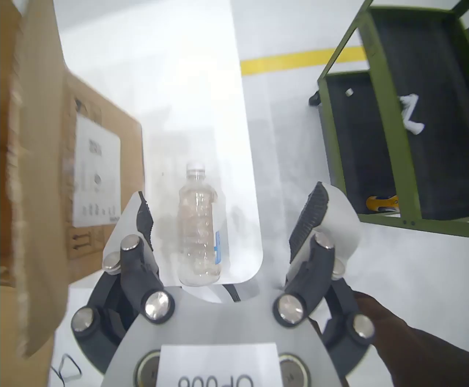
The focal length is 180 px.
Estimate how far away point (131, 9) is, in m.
0.354
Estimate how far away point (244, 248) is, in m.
0.304
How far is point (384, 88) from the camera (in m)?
0.455
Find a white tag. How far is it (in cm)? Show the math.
Position in the image: (96, 194)
Edge pixels: (96, 225), (98, 125)
Span in pixels = sqrt((98 - 96)**2 + (225 - 125)**2) = 100 px
Real span ~ 12.6 cm
Distance from the camera = focal length * real span / span in pixels = 180 * 12.6 / 100 = 22.7 cm
